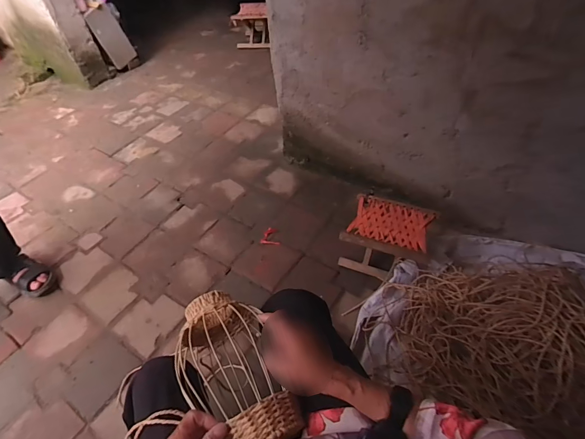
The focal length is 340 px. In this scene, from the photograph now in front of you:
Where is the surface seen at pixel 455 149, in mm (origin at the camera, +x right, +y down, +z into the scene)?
(571, -247, 1202)

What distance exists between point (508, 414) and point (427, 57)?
3.232ft

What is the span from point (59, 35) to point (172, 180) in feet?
4.78

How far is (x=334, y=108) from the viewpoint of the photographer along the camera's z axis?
4.547 feet

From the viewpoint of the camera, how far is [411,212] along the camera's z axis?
121.0cm

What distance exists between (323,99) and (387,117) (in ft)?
0.90

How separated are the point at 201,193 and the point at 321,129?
0.64m

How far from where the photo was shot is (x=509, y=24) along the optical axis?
84.6 centimetres

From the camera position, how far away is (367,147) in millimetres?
1441

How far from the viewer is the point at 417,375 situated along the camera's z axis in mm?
959

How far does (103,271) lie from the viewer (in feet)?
4.47

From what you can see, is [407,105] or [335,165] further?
[335,165]

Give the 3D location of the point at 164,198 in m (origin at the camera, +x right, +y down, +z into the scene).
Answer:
(-0.609, -0.102, 1.630)

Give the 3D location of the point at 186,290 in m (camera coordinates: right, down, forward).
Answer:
(-0.395, 0.266, 1.273)

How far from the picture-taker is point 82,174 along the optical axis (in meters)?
1.82

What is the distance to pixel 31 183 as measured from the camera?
5.880 ft

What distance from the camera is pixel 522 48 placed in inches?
35.03

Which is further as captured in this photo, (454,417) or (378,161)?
(378,161)

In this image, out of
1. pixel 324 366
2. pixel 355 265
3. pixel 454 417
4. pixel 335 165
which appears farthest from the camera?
pixel 335 165

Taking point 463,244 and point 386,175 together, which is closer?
point 463,244

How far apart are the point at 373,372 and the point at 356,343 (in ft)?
0.29

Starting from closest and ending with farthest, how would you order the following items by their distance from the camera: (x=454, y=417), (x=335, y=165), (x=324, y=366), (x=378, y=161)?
(x=454, y=417) < (x=324, y=366) < (x=378, y=161) < (x=335, y=165)

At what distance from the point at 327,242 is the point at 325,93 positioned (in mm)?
589
